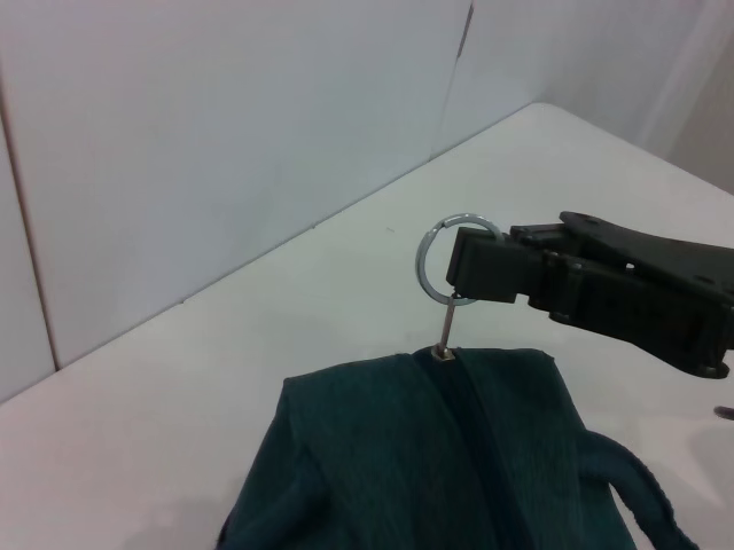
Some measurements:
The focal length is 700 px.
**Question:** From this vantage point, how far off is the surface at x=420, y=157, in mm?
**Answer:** 639 mm

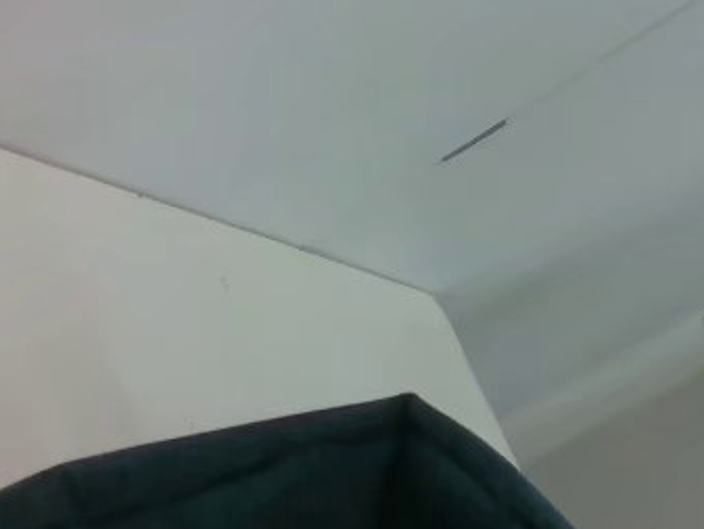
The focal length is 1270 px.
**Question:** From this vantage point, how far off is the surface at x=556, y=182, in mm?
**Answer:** 817 mm

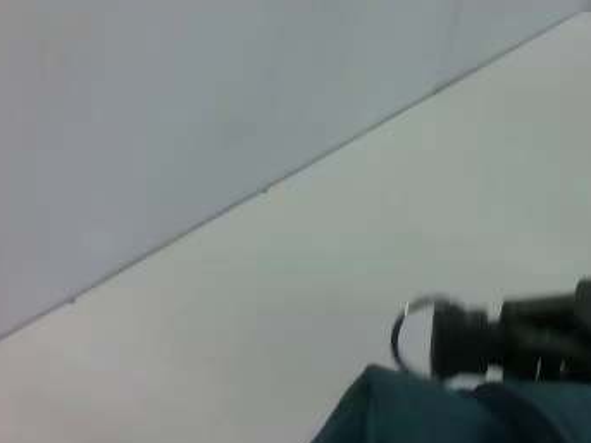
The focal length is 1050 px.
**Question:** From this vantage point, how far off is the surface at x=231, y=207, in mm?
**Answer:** 567 mm

